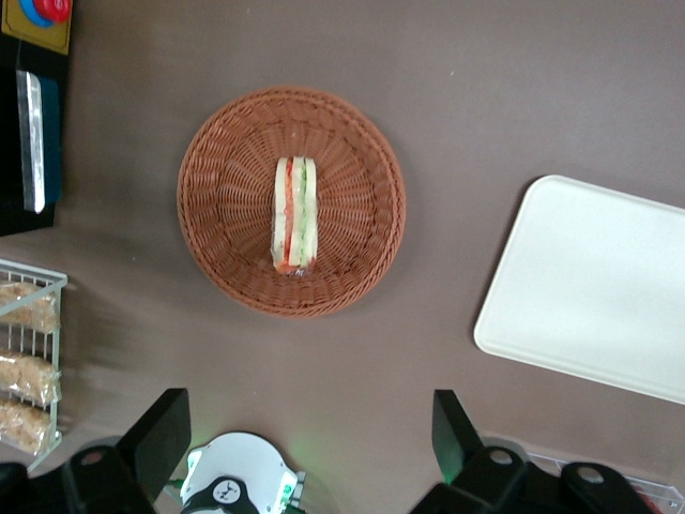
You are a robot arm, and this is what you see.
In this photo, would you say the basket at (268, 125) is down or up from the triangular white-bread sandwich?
up
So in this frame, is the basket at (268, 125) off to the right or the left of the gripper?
left
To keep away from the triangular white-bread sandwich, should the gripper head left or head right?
right
